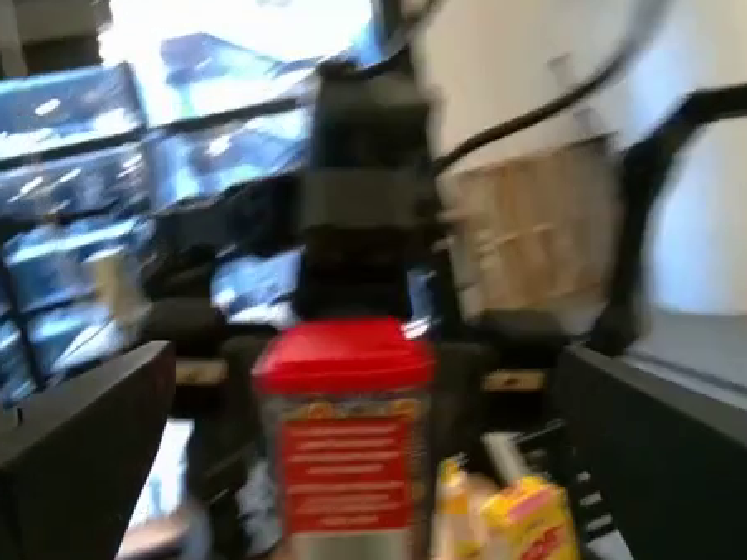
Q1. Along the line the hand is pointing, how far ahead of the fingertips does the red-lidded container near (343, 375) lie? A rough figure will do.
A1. 0.03 metres ahead.

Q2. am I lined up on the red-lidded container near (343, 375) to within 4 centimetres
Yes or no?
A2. yes

